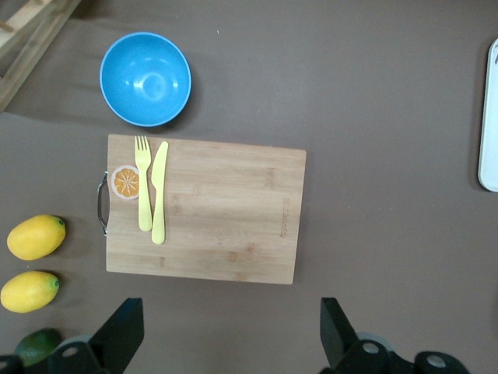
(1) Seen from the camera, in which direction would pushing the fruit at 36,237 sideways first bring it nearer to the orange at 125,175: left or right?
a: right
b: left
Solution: a
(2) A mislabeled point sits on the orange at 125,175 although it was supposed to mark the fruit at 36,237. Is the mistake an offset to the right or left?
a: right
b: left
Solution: a
